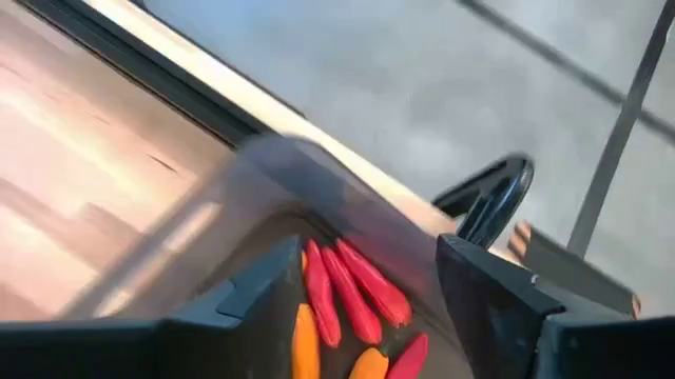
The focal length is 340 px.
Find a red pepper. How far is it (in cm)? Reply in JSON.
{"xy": [364, 320], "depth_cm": 18.3}
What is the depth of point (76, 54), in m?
0.21
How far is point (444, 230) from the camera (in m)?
0.22
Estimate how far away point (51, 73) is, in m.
0.21
